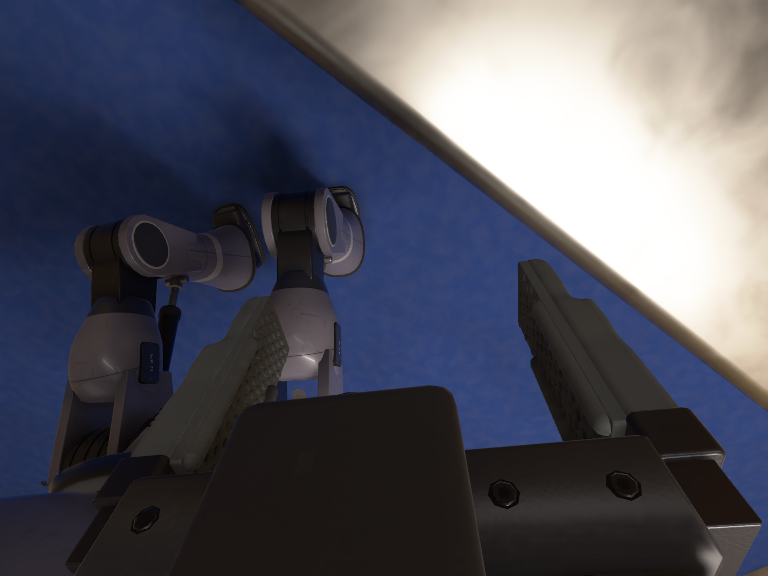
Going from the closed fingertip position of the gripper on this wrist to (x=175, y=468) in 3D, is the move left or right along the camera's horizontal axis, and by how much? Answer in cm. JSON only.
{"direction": "left", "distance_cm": 5.3}

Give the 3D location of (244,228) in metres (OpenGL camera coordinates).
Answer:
(-0.371, 0.158, -1.055)

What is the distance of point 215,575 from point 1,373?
1.950m

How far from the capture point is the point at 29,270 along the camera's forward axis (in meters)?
1.199

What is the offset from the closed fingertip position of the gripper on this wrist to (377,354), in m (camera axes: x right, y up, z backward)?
(-0.026, -0.213, -1.165)

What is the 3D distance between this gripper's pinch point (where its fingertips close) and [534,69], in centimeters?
14.4

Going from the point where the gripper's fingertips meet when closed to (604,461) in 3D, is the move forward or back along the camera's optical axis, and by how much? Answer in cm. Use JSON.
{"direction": "back", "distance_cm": 9.4}

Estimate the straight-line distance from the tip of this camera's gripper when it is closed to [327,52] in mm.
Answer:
137

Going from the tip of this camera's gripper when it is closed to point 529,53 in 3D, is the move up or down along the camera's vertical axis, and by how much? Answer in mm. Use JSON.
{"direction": "up", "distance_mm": 124}

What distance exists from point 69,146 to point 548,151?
1225mm

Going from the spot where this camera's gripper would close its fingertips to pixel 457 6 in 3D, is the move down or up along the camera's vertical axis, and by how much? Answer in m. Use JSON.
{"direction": "up", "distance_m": 0.141}

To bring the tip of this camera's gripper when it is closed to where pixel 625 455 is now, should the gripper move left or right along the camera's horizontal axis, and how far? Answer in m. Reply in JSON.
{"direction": "right", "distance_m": 0.035}

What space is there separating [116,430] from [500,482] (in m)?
0.651

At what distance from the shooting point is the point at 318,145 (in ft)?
3.251

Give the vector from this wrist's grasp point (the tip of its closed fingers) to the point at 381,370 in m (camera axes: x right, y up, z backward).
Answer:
(-0.013, -0.274, -1.200)

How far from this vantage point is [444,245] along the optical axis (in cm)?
111.7

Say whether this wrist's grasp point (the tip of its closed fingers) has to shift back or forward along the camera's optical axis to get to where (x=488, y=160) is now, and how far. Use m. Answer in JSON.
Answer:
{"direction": "forward", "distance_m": 0.065}

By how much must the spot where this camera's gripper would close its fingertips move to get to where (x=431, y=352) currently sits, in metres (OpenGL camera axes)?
(0.153, -0.205, -1.154)

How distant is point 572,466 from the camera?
2.52 inches

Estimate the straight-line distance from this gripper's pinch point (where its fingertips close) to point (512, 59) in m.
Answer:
0.141
